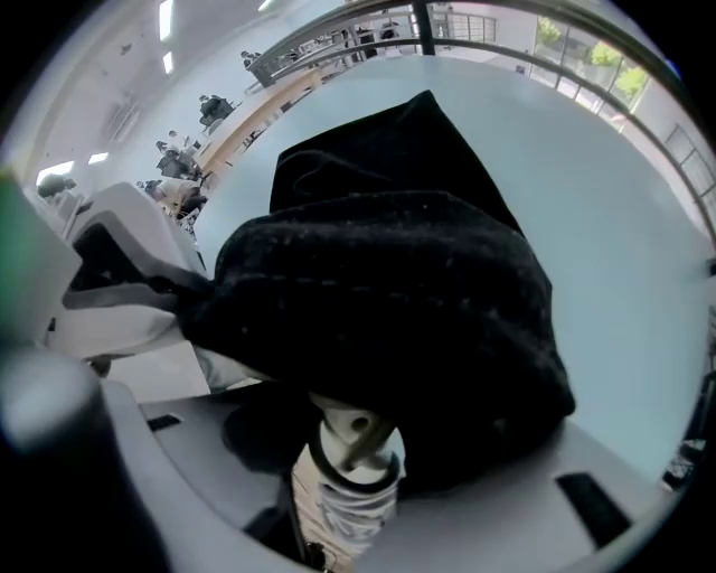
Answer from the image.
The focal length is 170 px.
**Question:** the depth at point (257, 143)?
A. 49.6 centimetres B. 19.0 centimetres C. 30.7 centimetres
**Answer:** C. 30.7 centimetres

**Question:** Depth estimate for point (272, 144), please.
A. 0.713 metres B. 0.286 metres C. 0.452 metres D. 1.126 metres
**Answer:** B. 0.286 metres

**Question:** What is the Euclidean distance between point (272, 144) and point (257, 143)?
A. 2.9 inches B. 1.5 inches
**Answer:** A. 2.9 inches

